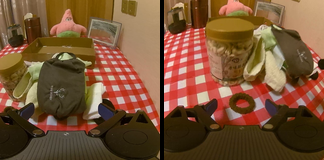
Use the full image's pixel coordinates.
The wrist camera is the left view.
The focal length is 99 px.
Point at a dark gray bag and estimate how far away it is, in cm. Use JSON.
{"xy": [61, 86], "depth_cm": 21.6}
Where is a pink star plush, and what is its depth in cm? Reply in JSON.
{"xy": [68, 26], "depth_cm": 54.2}
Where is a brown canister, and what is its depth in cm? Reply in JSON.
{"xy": [33, 28], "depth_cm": 55.2}
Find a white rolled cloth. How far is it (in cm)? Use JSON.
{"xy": [94, 101], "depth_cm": 23.8}
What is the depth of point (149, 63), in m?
0.294
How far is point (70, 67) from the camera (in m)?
0.242
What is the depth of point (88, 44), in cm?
54.1
